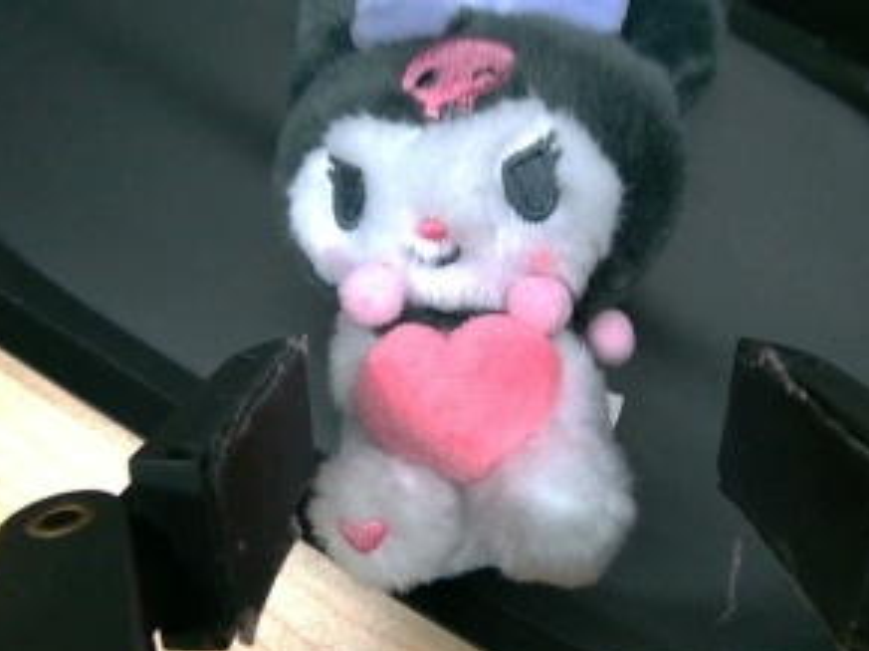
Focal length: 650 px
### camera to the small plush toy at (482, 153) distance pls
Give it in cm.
approximately 10.5 cm

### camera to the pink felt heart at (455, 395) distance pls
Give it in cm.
approximately 9.6 cm

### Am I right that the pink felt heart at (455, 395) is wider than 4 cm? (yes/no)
no

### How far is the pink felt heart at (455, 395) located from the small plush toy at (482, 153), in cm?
approximately 4.0 cm

